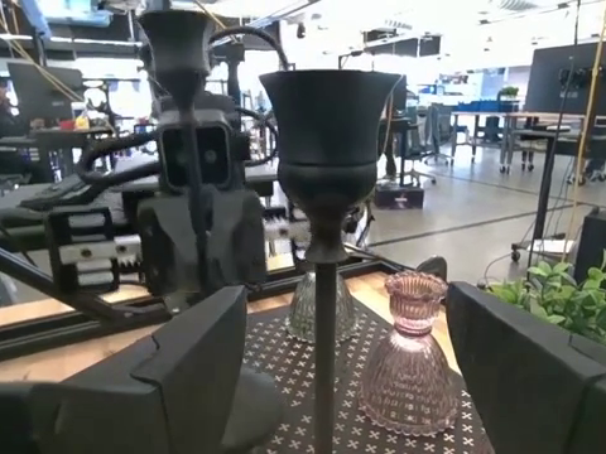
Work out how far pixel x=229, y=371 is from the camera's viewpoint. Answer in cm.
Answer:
The depth of pixel x=229, y=371 is 8.6 centimetres.
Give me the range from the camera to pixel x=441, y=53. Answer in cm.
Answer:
The z-distance from the camera to pixel x=441, y=53 is 522.2 centimetres.
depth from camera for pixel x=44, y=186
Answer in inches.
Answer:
From the lens, pixel x=44, y=186 is about 54.1 inches away.
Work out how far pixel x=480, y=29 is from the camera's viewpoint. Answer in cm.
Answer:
In this image, the depth of pixel x=480, y=29 is roughly 510.2 centimetres.
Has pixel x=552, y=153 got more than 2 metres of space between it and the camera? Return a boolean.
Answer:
true
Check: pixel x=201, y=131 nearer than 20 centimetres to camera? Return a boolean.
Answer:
false
